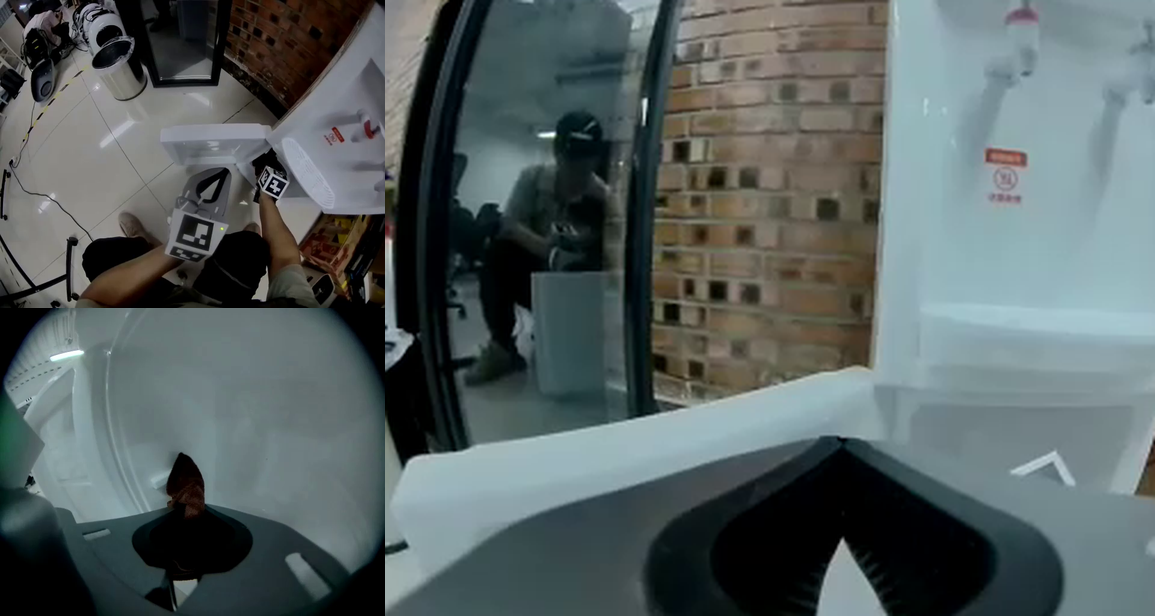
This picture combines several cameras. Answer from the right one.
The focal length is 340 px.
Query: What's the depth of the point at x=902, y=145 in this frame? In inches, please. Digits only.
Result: 8.1
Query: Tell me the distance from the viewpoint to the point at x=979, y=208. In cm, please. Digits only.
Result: 22.0
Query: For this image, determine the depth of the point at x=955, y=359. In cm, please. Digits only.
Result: 21.4
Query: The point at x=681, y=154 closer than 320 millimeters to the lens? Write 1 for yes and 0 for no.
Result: 0
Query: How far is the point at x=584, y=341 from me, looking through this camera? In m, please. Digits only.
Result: 0.603
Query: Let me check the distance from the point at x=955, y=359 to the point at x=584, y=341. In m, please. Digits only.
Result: 0.601
